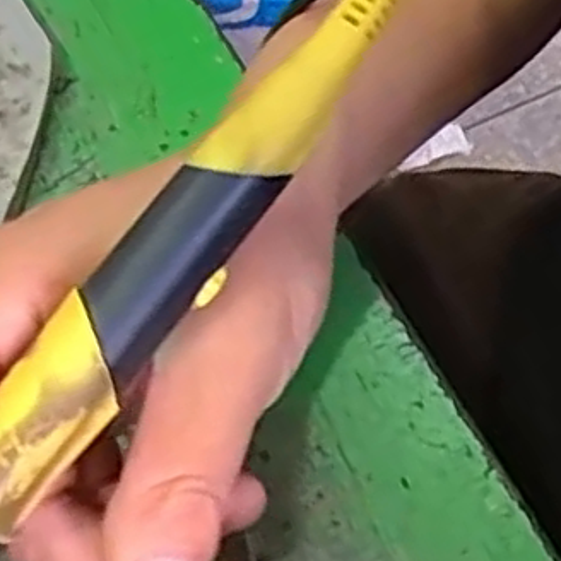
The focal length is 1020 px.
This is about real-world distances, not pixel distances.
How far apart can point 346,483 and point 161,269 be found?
0.381 ft

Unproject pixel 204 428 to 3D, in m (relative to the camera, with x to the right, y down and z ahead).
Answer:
(-0.015, 0.027, 0.198)

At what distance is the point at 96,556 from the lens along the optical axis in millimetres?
201

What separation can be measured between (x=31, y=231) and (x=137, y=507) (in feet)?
0.188

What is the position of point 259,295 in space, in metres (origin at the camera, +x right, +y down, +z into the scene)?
(-0.004, 0.003, 0.207)

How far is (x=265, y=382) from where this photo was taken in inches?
8.14

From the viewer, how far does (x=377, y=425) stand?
0.291m

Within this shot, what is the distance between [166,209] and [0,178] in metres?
0.148

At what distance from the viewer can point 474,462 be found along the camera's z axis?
0.286m

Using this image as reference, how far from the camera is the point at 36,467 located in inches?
7.45

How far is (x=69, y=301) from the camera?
194 millimetres

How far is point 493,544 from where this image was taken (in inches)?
10.84

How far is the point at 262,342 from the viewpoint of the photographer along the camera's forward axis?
0.206 metres

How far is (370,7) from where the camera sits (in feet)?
0.640

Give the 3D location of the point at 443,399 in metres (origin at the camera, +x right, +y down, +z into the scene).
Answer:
(0.046, 0.033, 0.295)
